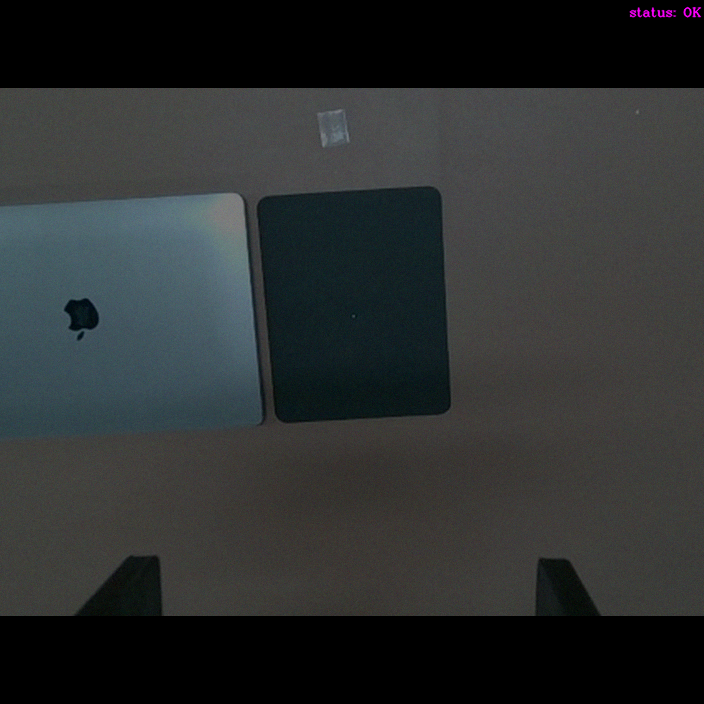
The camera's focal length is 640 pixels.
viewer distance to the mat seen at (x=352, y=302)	57.3 cm
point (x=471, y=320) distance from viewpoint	57.1 cm
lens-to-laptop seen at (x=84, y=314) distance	58.4 cm
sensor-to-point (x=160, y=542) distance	62.8 cm
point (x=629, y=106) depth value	52.7 cm
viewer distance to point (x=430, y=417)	59.0 cm
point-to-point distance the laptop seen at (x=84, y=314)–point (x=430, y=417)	32.6 cm
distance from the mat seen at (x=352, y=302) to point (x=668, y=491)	34.9 cm
